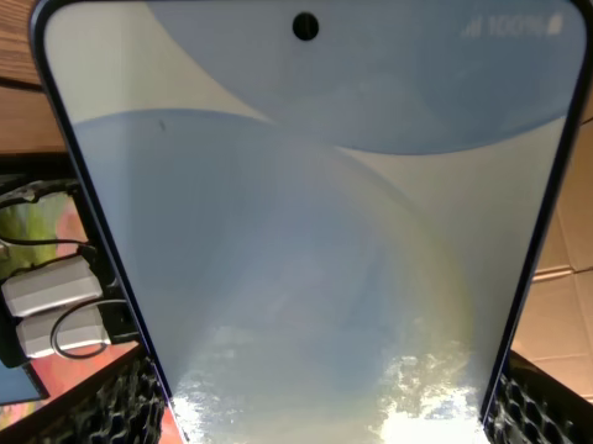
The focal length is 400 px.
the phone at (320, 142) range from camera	2.3 inches
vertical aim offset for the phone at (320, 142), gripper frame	up: 2.3 inches
